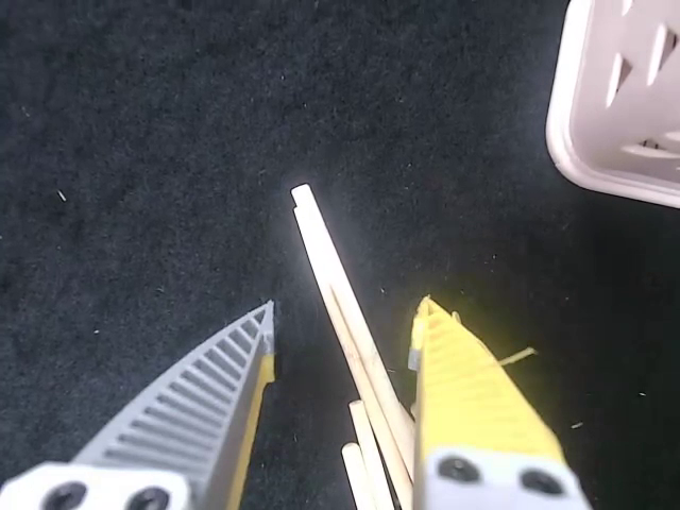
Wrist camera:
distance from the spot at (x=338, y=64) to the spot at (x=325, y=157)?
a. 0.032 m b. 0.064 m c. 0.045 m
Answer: a. 0.032 m
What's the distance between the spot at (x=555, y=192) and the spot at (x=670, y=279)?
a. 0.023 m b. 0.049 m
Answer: b. 0.049 m
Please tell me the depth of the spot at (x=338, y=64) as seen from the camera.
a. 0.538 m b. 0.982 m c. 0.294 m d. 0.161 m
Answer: d. 0.161 m
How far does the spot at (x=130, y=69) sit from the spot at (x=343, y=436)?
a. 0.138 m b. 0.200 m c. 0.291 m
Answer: a. 0.138 m
